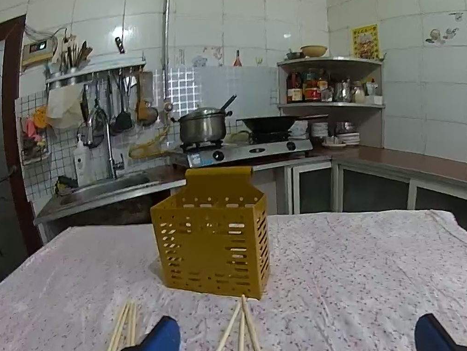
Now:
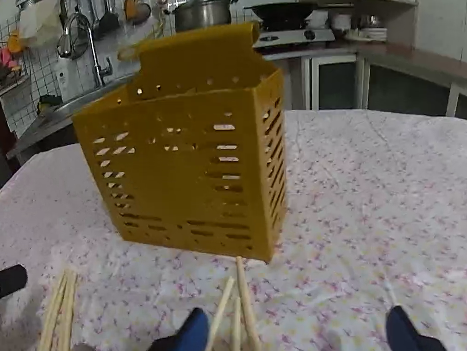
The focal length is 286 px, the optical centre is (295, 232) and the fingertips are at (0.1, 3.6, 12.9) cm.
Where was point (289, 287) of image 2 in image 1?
[270, 308]
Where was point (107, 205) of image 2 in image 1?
[162, 264]
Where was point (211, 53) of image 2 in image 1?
[228, 182]
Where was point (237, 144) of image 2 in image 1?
[243, 235]
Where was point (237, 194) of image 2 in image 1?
[243, 260]
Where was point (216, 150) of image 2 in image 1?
[231, 237]
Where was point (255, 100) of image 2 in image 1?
[253, 212]
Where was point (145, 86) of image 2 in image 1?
[188, 196]
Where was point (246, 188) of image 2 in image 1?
[248, 259]
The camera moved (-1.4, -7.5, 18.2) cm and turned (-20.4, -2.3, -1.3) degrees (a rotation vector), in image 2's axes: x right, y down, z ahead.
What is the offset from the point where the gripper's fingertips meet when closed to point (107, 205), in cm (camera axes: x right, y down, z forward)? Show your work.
Same point in image 1: (162, 264)
Lens distortion: too large to triangulate
Depth by eye ~ 21.4 cm
Right of the camera ~ -16.8 cm
Down from the camera ~ -2.5 cm
From the fingertips = (right, down, depth) - fingertips = (-16.8, -2.5, 21.4) - (0.1, 3.6, 12.9) = (-16.9, -6.1, 8.5) cm
Between the fingers? no
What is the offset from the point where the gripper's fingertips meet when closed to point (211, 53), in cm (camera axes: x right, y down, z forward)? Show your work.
Same point in image 1: (228, 182)
Lens distortion: too large to triangulate
Depth by eye ~ 18.8 cm
Right of the camera ~ -6.7 cm
Down from the camera ~ -14.3 cm
From the fingertips = (right, down, depth) - fingertips = (-6.7, -14.3, 18.8) - (0.1, 3.6, 12.9) = (-6.8, -17.9, 5.9) cm
Between the fingers? no
